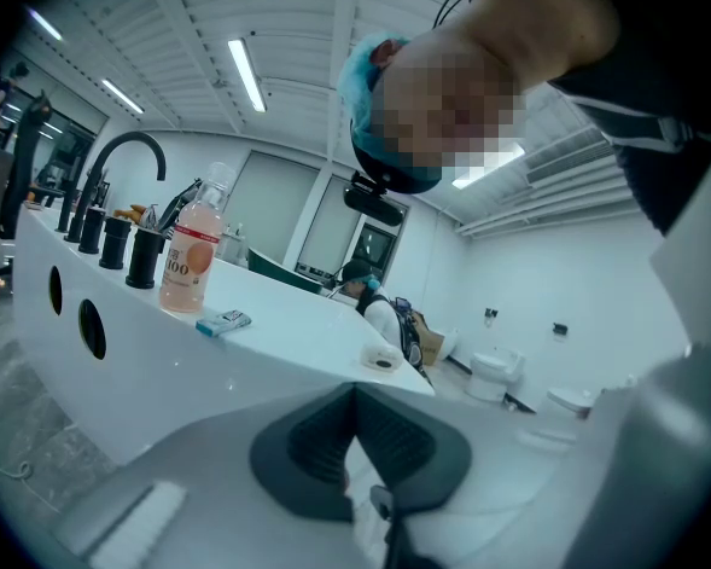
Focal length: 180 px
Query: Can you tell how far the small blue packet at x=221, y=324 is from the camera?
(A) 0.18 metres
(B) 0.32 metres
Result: A
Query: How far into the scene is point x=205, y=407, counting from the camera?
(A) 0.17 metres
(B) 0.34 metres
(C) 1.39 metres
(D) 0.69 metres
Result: A
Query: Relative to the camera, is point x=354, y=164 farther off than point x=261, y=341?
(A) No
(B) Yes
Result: B
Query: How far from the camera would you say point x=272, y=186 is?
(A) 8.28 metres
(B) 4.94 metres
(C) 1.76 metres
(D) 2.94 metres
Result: D
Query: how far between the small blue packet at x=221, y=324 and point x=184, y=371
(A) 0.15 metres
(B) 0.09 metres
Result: B
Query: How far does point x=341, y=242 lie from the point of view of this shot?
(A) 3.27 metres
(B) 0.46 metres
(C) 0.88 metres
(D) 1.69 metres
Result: A
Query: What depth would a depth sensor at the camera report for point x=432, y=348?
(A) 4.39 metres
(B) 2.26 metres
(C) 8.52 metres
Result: B
